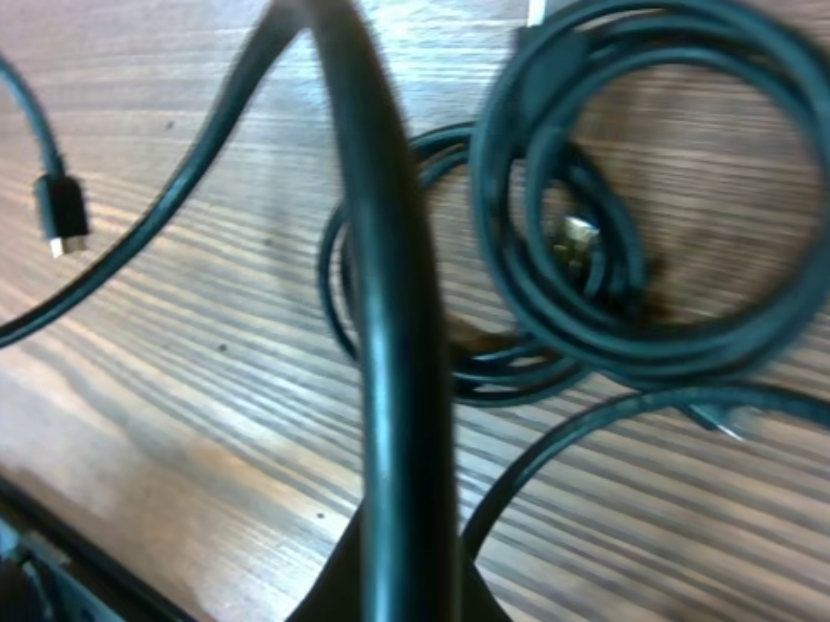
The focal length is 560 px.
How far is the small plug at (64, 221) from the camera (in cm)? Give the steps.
Real size ~ 2.6 cm
Opposite edges: (56, 176), (70, 253)
Size in the image = sqrt((70 - 56)**2 + (253 - 176)**2) = 78 px
Depth = focal length * real size / size in the image = 560 * 2.6 / 78 = 18.7 cm
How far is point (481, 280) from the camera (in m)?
0.19
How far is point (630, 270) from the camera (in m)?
0.16
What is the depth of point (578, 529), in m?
0.19
